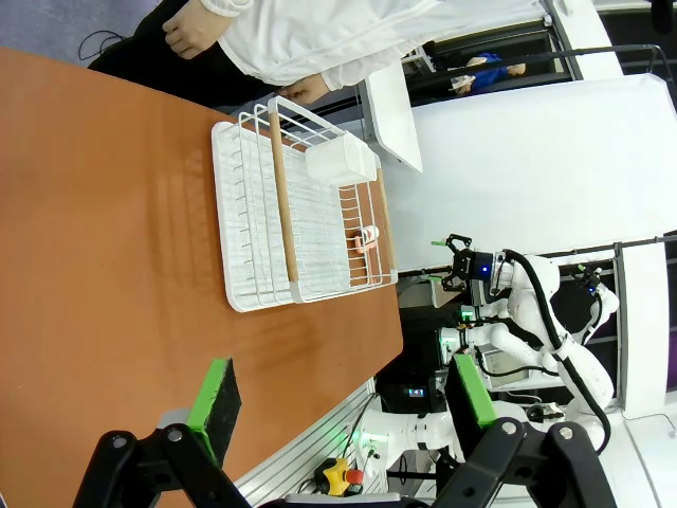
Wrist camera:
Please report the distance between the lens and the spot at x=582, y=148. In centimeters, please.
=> 216.9 cm
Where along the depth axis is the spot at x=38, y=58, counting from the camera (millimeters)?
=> 301 mm
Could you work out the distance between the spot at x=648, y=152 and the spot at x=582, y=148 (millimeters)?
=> 541 mm
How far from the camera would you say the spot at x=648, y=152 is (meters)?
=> 1.964 m
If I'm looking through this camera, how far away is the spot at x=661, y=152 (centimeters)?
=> 191.9 cm
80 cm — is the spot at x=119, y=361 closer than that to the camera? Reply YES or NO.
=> YES
